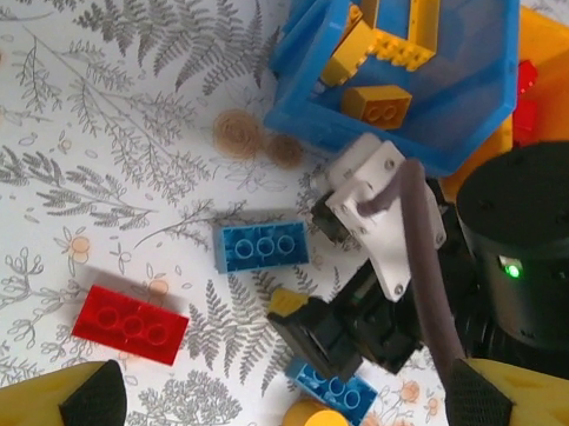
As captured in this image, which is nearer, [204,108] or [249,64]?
[204,108]

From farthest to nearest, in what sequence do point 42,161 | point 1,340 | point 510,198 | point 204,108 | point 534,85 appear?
1. point 534,85
2. point 204,108
3. point 42,161
4. point 1,340
5. point 510,198

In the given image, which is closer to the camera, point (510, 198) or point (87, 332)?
point (510, 198)

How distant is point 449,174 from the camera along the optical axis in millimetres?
364

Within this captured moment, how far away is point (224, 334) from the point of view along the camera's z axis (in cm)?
32.5

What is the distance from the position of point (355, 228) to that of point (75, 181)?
0.19 metres

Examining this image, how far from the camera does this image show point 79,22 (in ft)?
1.04

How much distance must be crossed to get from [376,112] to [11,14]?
0.27 m

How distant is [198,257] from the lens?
326 mm

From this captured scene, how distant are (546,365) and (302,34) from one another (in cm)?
24.4

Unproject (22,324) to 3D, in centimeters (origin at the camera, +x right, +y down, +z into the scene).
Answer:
(-16.0, 6.8, 27.5)

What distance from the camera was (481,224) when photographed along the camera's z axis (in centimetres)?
16.1

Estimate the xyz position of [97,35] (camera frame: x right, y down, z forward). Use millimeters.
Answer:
(-133, -126, 321)

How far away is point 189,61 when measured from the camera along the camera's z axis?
347mm

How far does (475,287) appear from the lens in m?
0.23

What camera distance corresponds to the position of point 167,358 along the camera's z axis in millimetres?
286

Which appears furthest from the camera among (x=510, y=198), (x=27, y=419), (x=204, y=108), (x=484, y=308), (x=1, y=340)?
(x=204, y=108)

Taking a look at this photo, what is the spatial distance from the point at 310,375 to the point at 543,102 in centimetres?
35.7

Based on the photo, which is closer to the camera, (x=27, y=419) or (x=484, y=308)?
(x=27, y=419)

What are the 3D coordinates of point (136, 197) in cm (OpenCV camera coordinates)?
(-10.3, -1.1, 31.5)

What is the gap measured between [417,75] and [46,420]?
0.42m

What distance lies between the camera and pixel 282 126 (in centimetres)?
33.3

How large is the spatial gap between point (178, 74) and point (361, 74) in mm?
163
